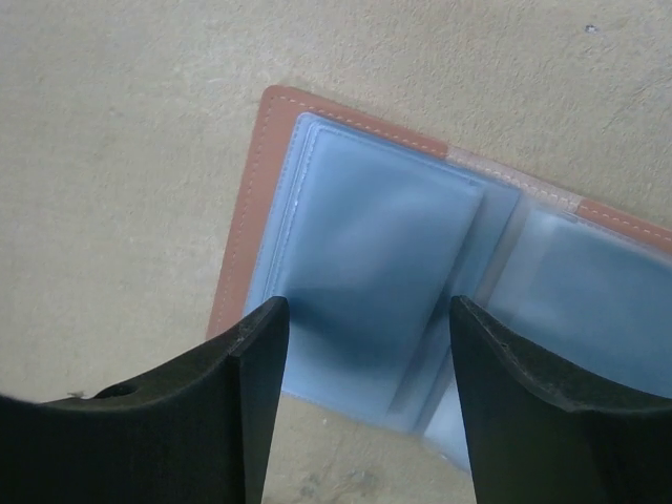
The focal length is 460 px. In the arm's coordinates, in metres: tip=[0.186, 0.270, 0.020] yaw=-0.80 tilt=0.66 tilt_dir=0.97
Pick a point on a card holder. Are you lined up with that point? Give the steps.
Card holder: at (372, 231)
Where the gripper would land if lowered straight down: (371, 301)
Error right in the image ≈ 0.000 m
Error up in the image ≈ 0.025 m
Image right, in the arm's axes = (cos(yaw), sin(yaw)) = (cos(-0.80), sin(-0.80)) = (0.697, -0.717)
Image up, in the arm's axes = (-sin(yaw), cos(yaw)) = (0.717, 0.697)
Move = error right × image right + error up × image up = 0.000 × (0.697, -0.717) + 0.025 × (0.717, 0.697) = (0.018, 0.017) m
New position = tip + move = (0.186, 0.270) + (0.018, 0.017) = (0.204, 0.287) m
Length of the move = √(0.018² + 0.017²) = 0.025 m
Lined up (within 0.02 m)? 0.025 ≥ 0.02, so no
